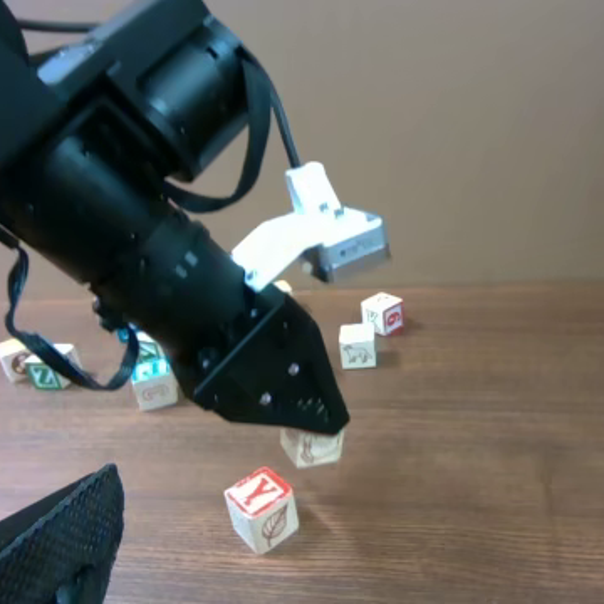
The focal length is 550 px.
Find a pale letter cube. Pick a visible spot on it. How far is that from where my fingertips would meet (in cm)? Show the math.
Where the fingertips would meet: at (384, 501), depth ≈ 9.5 cm
Pale letter cube: at (262, 505), depth ≈ 30.7 cm
Ahead = object depth − fingertip depth = 30.7 − 9.5 = 21.2 cm
Right of the fingertips ≈ -6.9 cm
Down from the fingertips ≈ 8.1 cm
Distance = √(ahead² + right² + down²) = √(21.2² + (-6.9)² + 8.1²) = 23.7 cm
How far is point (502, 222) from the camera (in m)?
0.610
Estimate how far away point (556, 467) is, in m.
0.359
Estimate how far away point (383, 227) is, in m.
0.290
